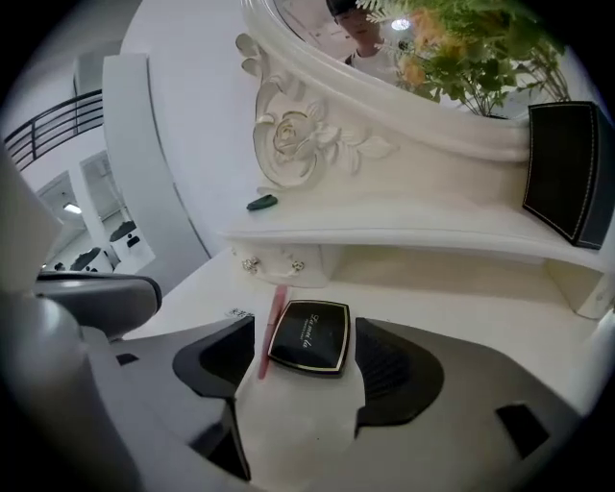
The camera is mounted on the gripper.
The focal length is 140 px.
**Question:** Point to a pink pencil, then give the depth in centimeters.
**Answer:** [269, 326], 14.2 cm

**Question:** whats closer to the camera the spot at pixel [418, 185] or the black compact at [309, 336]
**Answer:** Should be the black compact at [309, 336].

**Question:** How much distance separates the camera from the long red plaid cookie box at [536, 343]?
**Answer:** This photo doesn't show any long red plaid cookie box.

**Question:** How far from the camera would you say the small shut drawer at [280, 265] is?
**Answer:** That's 17.1 cm.

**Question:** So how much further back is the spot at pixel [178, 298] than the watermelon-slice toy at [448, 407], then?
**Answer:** No watermelon-slice toy in view, so I can't say.

